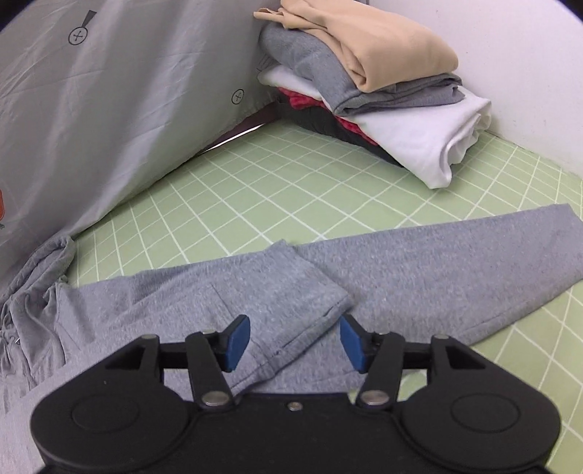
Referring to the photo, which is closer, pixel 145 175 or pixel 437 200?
pixel 437 200

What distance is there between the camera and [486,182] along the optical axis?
0.897ft

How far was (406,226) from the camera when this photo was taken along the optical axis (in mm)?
246

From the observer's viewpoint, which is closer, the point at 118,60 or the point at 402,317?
the point at 402,317

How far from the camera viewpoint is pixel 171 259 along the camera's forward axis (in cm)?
26.8

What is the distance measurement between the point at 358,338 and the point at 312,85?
0.339 m

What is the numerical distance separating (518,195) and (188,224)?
412mm

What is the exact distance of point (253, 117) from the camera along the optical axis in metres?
0.457

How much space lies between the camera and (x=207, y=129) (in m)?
0.386

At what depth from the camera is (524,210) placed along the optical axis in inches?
8.63

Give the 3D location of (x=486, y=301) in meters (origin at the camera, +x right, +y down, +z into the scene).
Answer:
(0.147, 0.038, 0.171)

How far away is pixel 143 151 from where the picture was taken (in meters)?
0.330

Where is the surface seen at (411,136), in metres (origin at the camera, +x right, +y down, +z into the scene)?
(0.120, -0.121, 0.248)

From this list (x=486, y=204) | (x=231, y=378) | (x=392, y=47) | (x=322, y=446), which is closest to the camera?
(x=322, y=446)

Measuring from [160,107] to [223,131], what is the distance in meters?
0.133

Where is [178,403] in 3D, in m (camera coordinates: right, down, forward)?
(-0.027, 0.034, 0.050)

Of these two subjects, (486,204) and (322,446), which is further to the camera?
(486,204)

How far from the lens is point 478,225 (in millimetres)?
225

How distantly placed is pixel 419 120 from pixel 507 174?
0.528ft

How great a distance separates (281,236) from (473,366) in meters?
0.216

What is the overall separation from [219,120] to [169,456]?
45.0 centimetres

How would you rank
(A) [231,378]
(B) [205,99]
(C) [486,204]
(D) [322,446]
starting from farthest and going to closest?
(B) [205,99] → (C) [486,204] → (A) [231,378] → (D) [322,446]

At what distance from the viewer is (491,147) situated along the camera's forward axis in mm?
330
